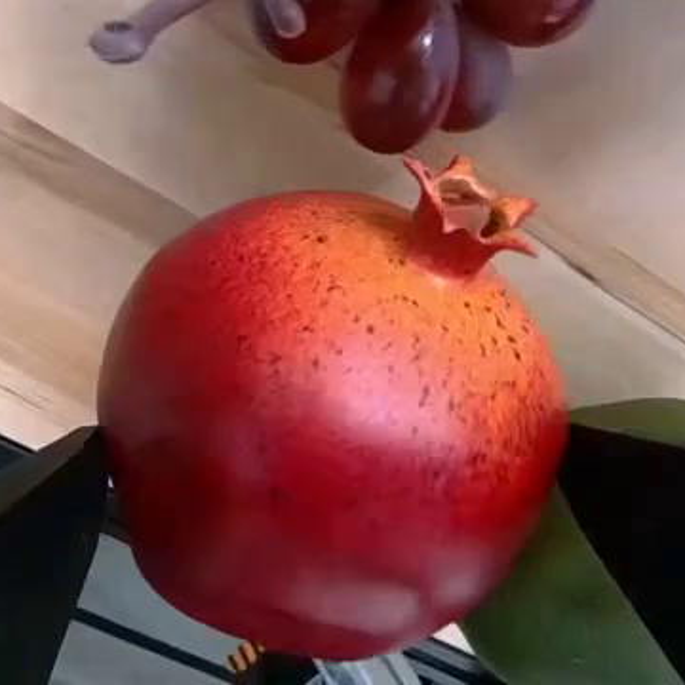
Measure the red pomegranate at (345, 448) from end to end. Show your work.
True size ≈ 7.0 cm
Edge pixels: (287, 194), (392, 650)
Size in pixels = √((392 − 287)² + (650 − 194)²) = 468 px
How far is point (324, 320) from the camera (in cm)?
8.0
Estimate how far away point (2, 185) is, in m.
0.139
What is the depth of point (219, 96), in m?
0.123
